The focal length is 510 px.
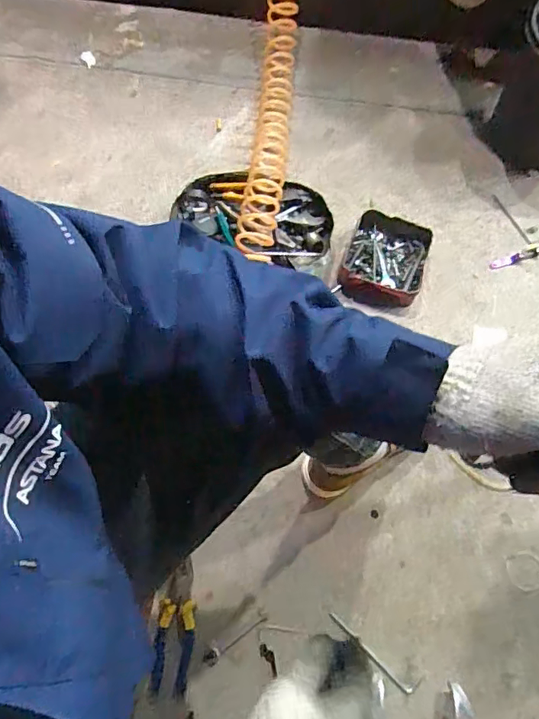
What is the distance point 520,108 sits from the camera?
1.06 meters

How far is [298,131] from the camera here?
109.3 cm

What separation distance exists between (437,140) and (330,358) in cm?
99.1

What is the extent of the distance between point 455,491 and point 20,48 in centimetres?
136.8

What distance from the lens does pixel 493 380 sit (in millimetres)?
267

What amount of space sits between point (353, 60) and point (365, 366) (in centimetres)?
112.2

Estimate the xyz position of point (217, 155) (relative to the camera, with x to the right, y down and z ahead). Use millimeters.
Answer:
(-112, -443, 1106)

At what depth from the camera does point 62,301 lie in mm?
303

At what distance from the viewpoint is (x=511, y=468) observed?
28.4 cm

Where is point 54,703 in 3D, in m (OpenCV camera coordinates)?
(-0.105, 0.169, 0.250)

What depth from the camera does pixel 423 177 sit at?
108.8 cm

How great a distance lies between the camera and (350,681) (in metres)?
0.46

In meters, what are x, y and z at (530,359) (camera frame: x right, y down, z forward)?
(0.138, 0.000, 0.269)

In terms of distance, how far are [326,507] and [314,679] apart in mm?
421

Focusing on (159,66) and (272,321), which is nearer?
(272,321)

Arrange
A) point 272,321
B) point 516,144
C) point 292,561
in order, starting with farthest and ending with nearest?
1. point 516,144
2. point 292,561
3. point 272,321

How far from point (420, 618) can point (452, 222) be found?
2.440 ft

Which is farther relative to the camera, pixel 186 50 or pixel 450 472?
pixel 186 50

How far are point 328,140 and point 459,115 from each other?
12.08 inches

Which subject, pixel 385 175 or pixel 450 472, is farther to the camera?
pixel 385 175

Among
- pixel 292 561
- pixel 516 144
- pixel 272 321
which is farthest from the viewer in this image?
pixel 516 144

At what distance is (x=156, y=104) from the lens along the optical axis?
3.834 feet

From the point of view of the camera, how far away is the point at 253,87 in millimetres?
1140
